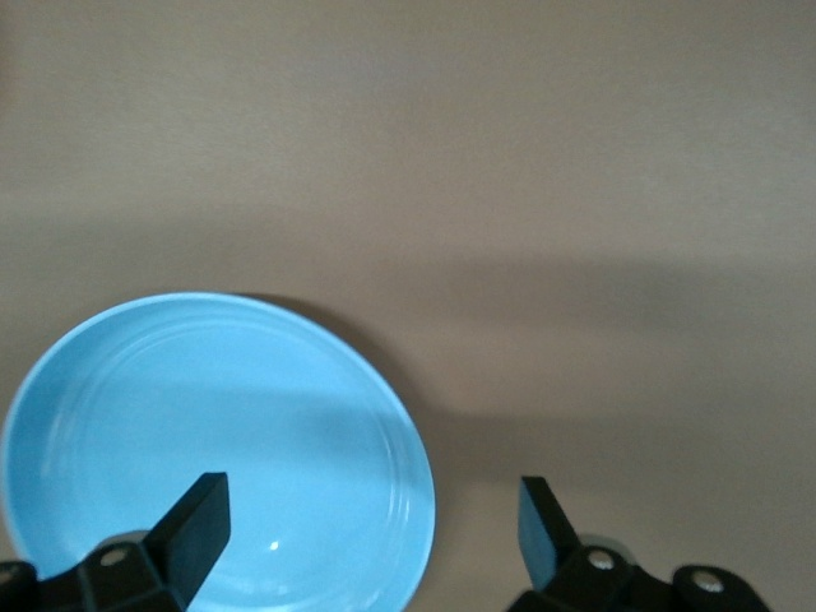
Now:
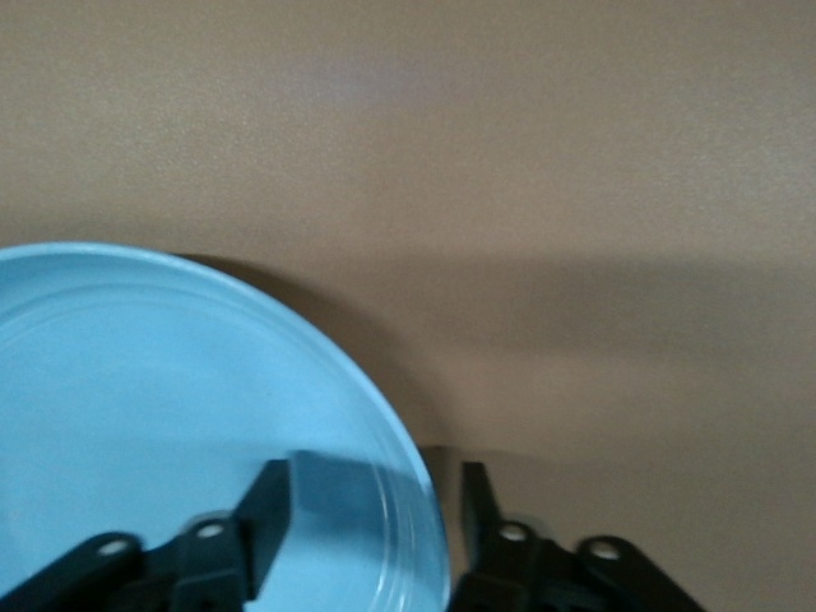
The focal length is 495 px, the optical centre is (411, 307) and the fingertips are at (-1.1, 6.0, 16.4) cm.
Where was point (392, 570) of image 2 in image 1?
[398, 486]
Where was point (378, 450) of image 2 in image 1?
[373, 403]
